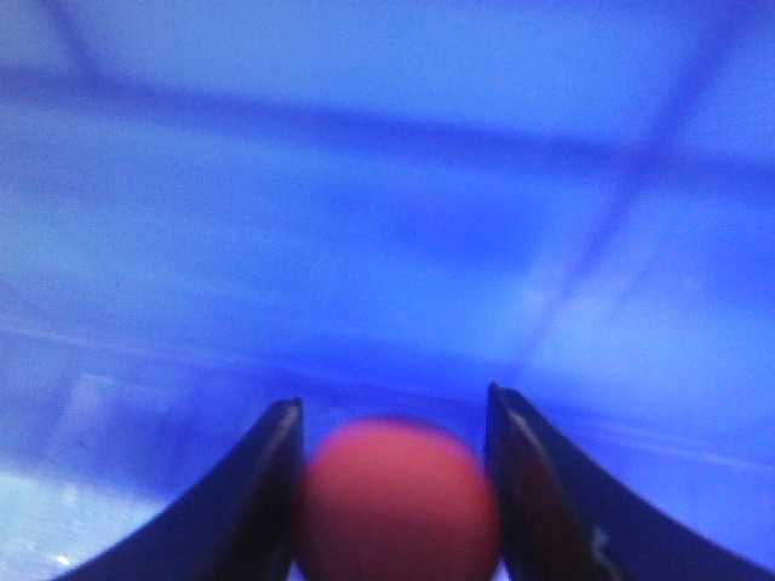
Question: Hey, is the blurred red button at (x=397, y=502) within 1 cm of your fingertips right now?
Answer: no

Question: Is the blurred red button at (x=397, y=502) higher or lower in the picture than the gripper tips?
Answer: lower

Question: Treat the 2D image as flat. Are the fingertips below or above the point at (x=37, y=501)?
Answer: above

